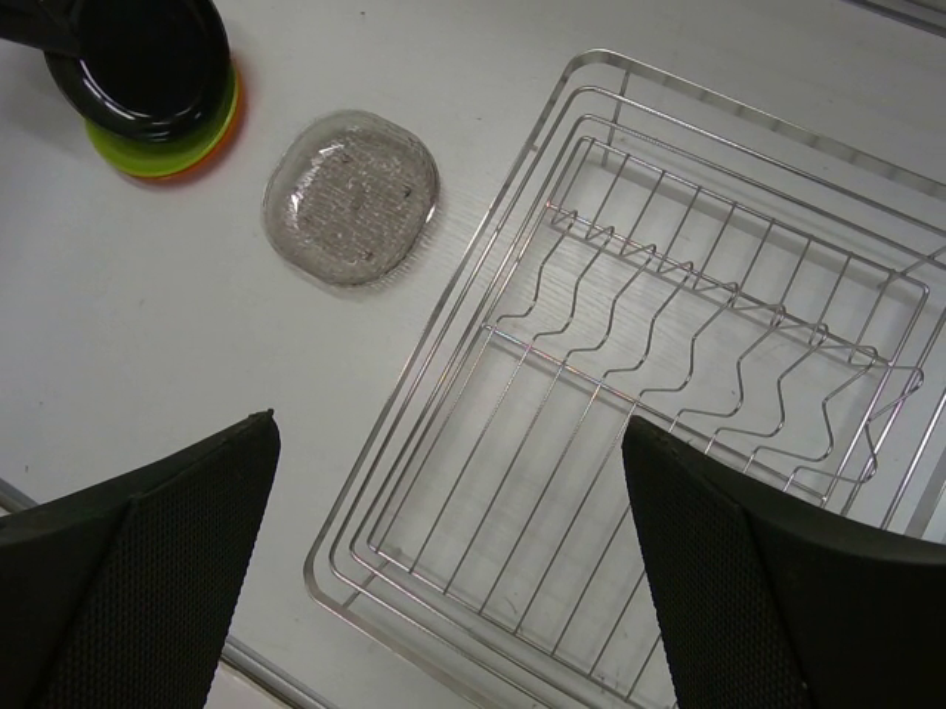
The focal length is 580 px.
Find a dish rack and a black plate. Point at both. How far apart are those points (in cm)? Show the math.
Dish rack: pixel (688, 262), depth ≈ 45.6 cm
Black plate: pixel (150, 74), depth ≈ 48.7 cm
Gap in the image plane ≈ 47.5 cm
Depth gap = 48.7 - 45.6 = 3.1 cm
Distance = √(gap in the image plane² + depth gap²) = √(47.5² + 3.1²) = 47.6 cm
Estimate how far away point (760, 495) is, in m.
0.093
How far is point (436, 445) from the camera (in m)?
0.471
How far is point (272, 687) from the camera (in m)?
0.468
